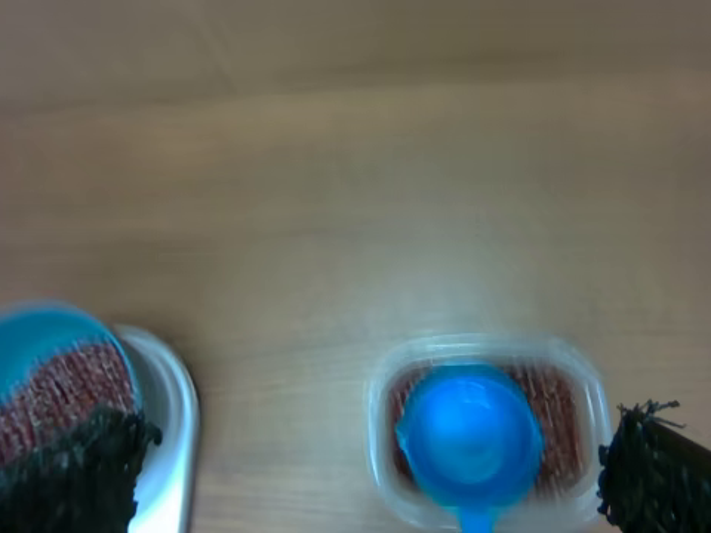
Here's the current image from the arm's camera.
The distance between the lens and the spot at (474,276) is 16.4 inches.
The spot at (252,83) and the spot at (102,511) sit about 18.8 inches from each other.
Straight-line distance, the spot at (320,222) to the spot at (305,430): 7.3 inches.
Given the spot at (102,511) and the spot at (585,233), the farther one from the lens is the spot at (585,233).
